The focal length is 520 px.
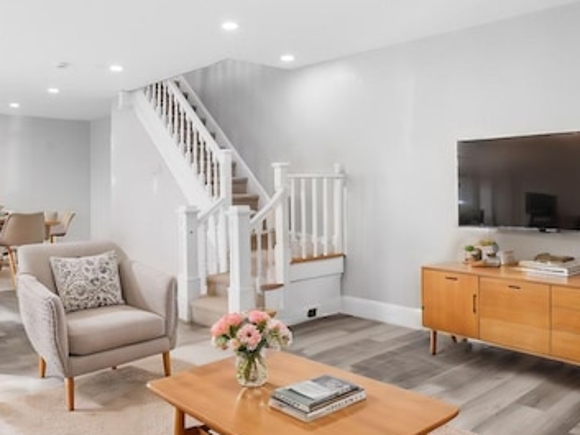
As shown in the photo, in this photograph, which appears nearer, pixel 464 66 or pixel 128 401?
pixel 128 401

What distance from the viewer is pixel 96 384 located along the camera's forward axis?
3167 millimetres

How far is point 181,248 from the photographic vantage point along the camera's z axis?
4.67 m

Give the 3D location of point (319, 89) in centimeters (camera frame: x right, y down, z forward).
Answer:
(29, -126, 509)

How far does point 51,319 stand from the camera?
2.77m

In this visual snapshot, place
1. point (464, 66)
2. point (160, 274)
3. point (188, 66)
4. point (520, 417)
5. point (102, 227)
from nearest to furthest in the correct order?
point (520, 417) → point (160, 274) → point (464, 66) → point (188, 66) → point (102, 227)

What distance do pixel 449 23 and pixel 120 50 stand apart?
105 inches

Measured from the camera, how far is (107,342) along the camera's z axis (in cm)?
293

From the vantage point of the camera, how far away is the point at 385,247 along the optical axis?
4599 millimetres

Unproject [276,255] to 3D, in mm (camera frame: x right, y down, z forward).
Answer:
(-117, 322, 4449)

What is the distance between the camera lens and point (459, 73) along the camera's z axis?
407cm

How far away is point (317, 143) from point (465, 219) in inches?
69.9

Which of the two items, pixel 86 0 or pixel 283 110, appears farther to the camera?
pixel 283 110

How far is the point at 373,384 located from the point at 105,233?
7.69 meters

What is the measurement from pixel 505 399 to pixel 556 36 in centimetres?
241

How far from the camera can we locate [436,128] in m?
4.22

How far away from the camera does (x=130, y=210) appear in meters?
6.31

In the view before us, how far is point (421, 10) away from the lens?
11.6ft

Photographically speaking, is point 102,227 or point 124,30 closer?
point 124,30

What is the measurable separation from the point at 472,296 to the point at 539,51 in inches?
69.5

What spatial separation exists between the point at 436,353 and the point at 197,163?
320cm

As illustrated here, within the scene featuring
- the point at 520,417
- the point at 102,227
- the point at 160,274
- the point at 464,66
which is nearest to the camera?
the point at 520,417

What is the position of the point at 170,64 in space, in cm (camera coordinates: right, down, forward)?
(-114, -145, 486)
